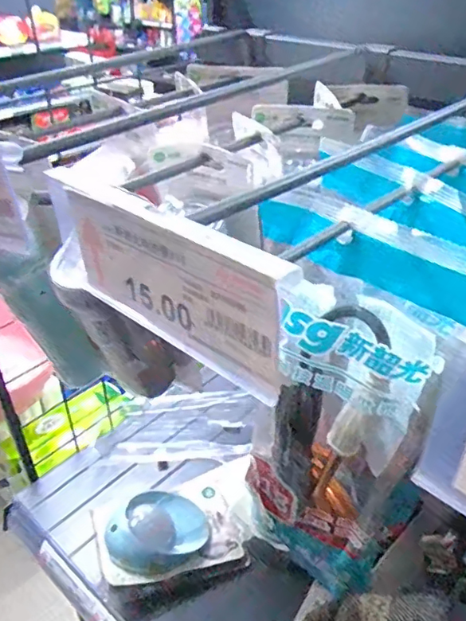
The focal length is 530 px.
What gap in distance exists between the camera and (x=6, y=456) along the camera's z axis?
1823 mm

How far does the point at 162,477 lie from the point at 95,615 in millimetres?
155

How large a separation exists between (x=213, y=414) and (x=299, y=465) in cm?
36.8

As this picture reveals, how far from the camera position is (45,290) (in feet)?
1.359

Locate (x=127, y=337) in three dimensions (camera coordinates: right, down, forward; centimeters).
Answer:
(-6.5, 1.7, 32.8)

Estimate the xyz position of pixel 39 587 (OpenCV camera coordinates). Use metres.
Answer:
(-0.747, 1.068, 2.049)

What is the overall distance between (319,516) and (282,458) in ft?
0.138

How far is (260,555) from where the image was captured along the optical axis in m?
0.536

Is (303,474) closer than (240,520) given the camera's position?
Yes

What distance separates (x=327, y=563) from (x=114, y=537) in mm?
245

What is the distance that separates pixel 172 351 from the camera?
0.361 meters

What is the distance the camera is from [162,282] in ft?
0.532

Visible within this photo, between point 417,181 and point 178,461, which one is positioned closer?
point 417,181

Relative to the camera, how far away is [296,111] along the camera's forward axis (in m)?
0.404

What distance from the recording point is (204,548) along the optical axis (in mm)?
523

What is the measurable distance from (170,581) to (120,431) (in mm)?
212

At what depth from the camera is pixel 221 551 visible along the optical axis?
52.6cm

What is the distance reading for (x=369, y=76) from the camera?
0.436 meters

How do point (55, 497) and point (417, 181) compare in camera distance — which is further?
point (55, 497)

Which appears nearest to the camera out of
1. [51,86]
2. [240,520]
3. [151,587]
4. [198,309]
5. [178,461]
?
[198,309]

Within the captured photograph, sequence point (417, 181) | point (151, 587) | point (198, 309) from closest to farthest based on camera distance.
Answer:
1. point (198, 309)
2. point (417, 181)
3. point (151, 587)

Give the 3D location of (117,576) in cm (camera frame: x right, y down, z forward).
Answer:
(-10.7, 24.7, 49.2)
